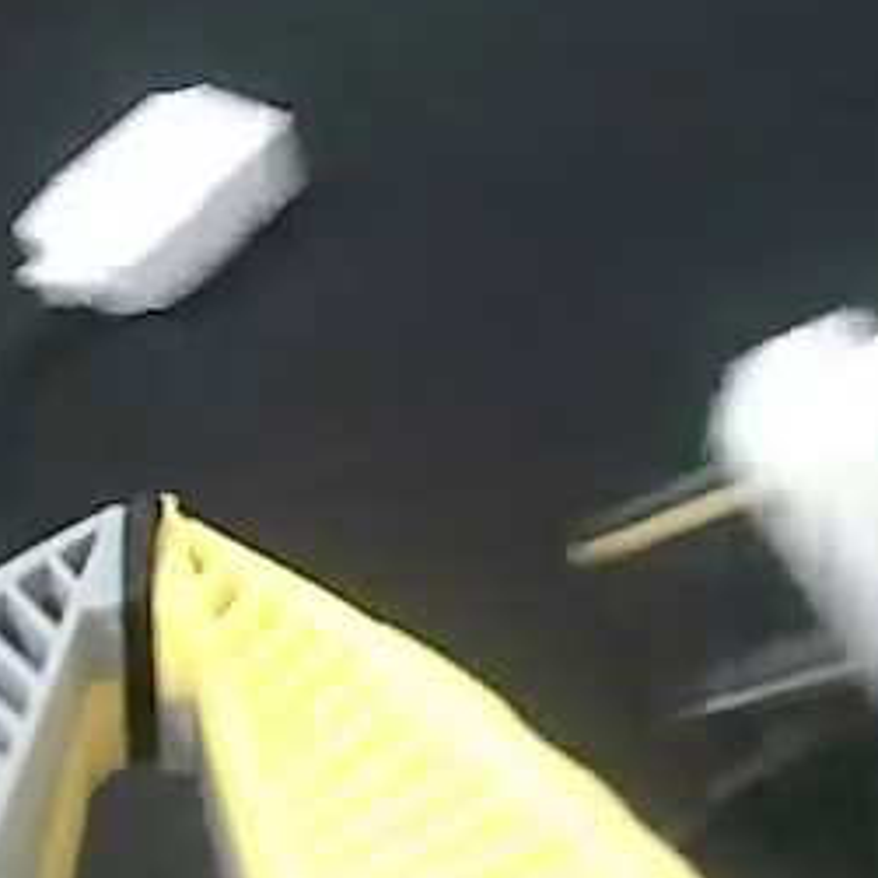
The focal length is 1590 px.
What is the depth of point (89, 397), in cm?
30.3
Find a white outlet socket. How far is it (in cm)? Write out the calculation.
Pixel: (162, 201)
Edges: (50, 304), (264, 103)
Apparent size = √((264 - 50)² + (304 - 103)²) = 294 px
Real size ≈ 6.1 cm
Distance = focal length · real size / apparent size = 1590 · 6.1 / 294 = 33.0 cm
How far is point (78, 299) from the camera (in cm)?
32.3
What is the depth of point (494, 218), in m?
0.318
